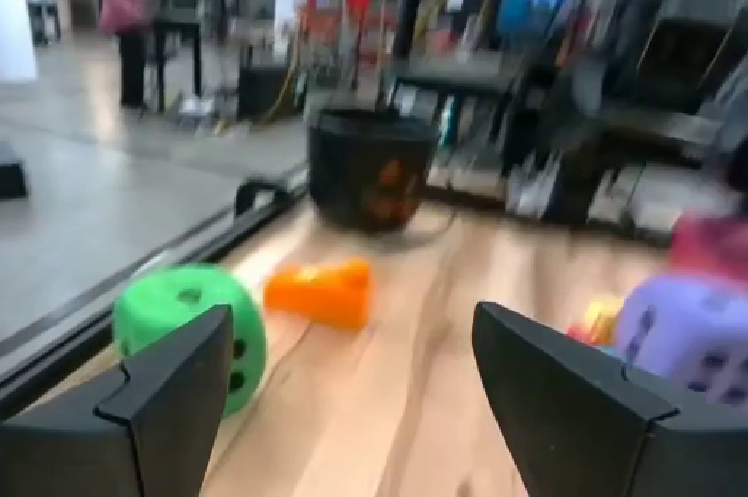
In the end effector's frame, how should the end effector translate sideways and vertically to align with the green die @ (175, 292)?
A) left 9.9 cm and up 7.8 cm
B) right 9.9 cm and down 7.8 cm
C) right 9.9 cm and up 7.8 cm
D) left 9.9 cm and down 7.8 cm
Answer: D)
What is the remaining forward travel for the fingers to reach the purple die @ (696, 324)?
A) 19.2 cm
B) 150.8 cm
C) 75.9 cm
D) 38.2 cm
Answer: A)
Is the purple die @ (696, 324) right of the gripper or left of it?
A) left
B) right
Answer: B)
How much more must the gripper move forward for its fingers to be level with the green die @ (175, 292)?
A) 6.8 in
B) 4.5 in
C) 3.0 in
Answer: A)
